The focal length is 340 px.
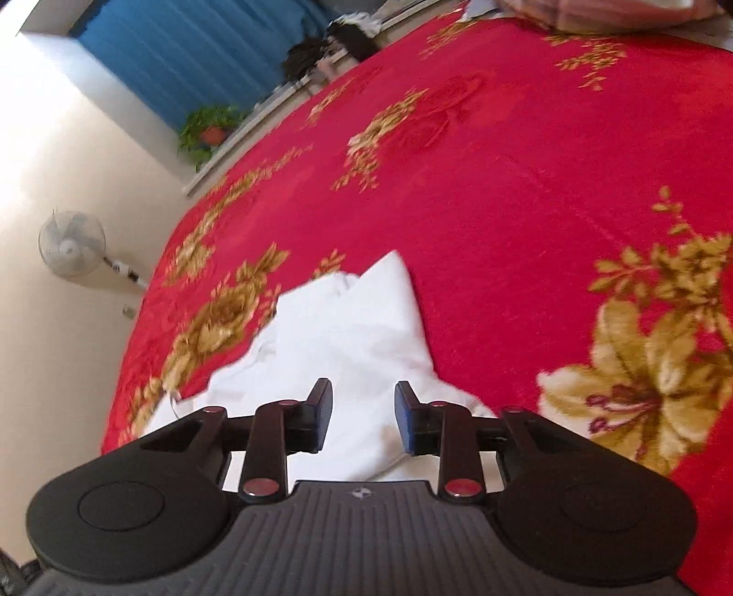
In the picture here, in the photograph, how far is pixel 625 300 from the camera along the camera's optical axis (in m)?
0.175

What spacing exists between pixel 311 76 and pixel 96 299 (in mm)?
1789

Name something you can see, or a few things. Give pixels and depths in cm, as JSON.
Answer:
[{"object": "big gold flower", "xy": [642, 367], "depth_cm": 14.8}, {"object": "fan", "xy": [71, 245], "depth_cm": 135.4}]

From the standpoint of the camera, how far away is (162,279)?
3.155 feet

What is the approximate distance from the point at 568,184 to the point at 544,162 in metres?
0.050

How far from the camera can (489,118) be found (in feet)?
1.290

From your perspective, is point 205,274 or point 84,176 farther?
point 84,176

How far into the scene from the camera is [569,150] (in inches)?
10.81

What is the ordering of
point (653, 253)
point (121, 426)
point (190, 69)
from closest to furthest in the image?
point (653, 253) → point (121, 426) → point (190, 69)

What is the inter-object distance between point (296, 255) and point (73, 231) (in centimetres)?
174.4

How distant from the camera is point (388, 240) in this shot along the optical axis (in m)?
0.360

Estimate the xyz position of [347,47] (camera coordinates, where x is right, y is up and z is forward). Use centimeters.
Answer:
(-8.0, 137.6, 144.4)

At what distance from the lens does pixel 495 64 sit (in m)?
0.486

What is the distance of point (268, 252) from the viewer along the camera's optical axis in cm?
53.2

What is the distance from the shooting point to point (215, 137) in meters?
1.858

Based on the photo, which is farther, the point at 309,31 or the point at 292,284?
the point at 309,31

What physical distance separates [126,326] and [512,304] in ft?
7.179

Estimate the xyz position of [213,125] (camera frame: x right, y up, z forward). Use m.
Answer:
(-0.949, 1.152, 1.821)
